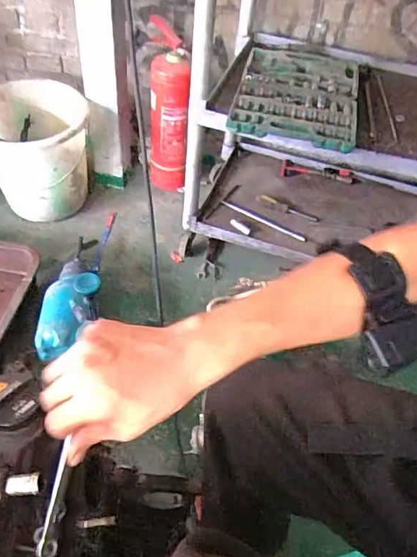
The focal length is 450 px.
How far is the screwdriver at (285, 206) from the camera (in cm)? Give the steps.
Edges: (261, 194), (318, 222)
Real size parallel to the image plane ≈ 19.1 cm
Size in the image = √((318 − 261)² + (222 − 194)²) = 64 px
Distance = focal length × real size / size in the image = 450 × 19.1 / 64 = 134.3 cm
